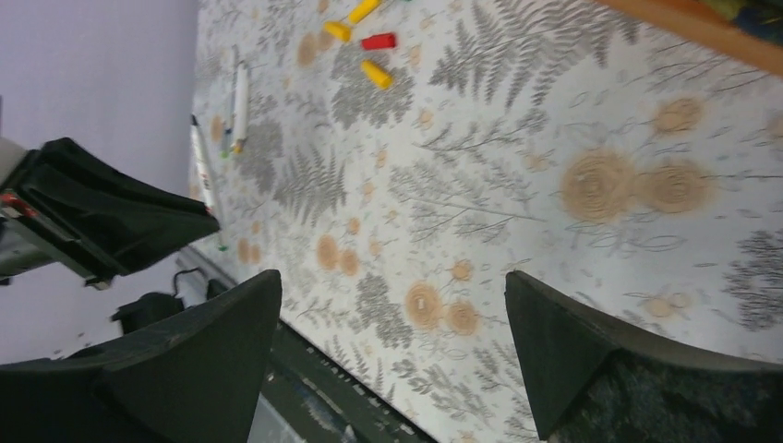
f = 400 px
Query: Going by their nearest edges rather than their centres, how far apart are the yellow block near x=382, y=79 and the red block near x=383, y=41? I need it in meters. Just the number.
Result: 0.013
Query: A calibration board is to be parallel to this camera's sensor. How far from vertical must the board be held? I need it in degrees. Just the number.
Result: 45
